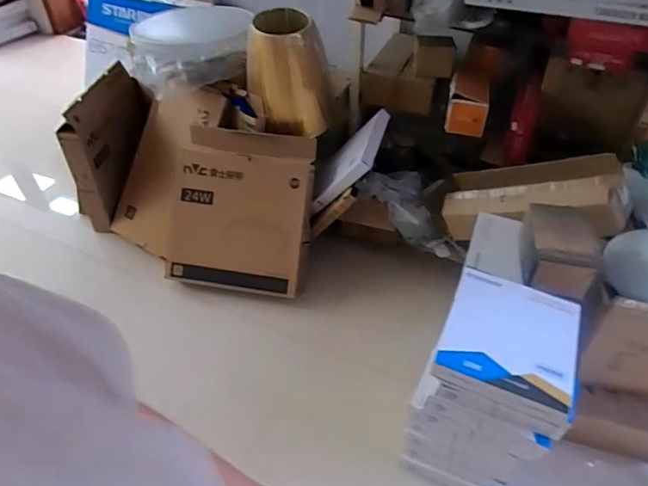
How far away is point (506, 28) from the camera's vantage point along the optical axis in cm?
145.3

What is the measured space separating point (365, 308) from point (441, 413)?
57.7 cm

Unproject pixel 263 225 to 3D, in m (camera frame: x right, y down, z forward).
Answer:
(-0.191, -0.059, 1.579)

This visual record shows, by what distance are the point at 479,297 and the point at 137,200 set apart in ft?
4.134

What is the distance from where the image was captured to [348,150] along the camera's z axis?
150.9 cm

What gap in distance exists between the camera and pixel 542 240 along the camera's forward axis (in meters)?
1.026

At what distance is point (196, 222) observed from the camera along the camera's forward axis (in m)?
1.637

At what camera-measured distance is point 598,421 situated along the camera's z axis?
4.023 ft

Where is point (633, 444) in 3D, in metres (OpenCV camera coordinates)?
(0.805, 0.522, 1.219)

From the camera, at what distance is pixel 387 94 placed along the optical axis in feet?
5.546

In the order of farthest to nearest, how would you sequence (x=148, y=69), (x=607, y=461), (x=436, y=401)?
1. (x=148, y=69)
2. (x=607, y=461)
3. (x=436, y=401)

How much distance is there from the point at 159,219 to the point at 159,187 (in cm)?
11.4

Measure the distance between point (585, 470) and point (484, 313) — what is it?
59.5 centimetres

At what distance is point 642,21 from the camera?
43.50 inches

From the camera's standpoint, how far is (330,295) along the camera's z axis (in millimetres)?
1642

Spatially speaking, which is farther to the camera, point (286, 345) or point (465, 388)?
point (286, 345)

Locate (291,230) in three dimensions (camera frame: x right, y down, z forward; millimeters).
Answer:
(-102, -45, 1572)

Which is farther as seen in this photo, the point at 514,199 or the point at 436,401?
the point at 514,199

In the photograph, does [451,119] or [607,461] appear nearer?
[607,461]

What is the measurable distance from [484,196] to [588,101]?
47.1 cm

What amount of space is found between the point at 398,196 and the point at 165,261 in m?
0.831

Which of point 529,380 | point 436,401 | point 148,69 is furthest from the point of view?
point 148,69

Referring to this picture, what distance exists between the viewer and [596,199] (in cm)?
117.5
